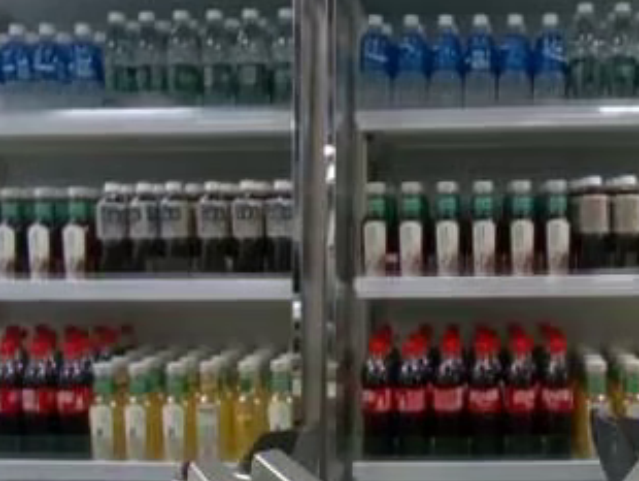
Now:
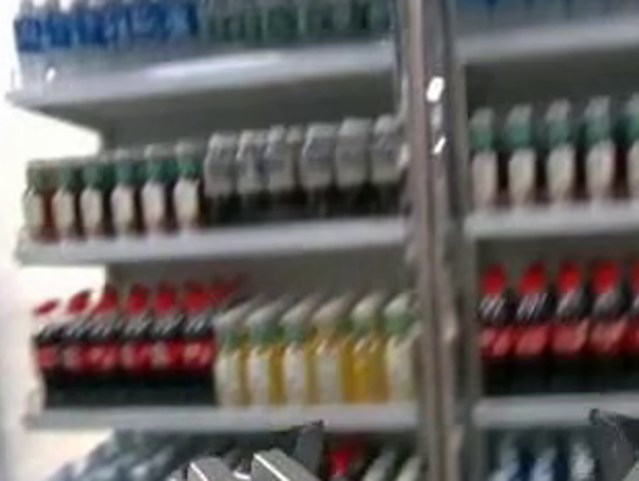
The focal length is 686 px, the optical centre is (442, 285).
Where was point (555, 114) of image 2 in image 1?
[445, 188]
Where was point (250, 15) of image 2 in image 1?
[157, 68]
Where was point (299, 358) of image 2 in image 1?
[180, 409]
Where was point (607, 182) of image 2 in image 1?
[490, 254]
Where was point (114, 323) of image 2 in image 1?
out of view
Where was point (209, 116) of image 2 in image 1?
[105, 162]
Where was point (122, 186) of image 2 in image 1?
[6, 224]
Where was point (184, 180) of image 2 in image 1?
[74, 223]
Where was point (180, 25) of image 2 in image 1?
[84, 70]
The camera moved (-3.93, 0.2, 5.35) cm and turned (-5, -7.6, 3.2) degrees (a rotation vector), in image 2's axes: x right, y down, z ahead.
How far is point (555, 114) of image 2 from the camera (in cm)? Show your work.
Same point in image 1: (445, 188)
Lens distortion: small
Without the rotation = (445, 188) rotated by (5, 7.6, -3.2) degrees = (530, 122)
Parallax in x = 530 - 555 = -25 px
Pixels from centre = 530 - 442 = 88 px
Depth = (focal length × move right - pixels from centre × move ahead) / parallax = (686 × (-3.93) - 88 × 5.35) / (-25) = (-2695.98 - 470.8) / (-25) = -3166.78 / (-25) = 126.7 cm
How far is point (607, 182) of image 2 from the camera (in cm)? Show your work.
Same point in image 1: (490, 254)
Lens distortion: small
Without the rotation = (490, 254) rotated by (5, 7.6, -3.2) degrees = (580, 187)
Parallax in x = 580 - 607 = -27 px
Pixels from centre = 580 - 442 = 138 px
Depth = (focal length × move right - pixels from centre × move ahead) / parallax = (686 × (-3.93) - 138 × 5.35) / (-27) = (-2695.98 - 738.3) / (-27) = -3434.28 / (-27) = 127.2 cm
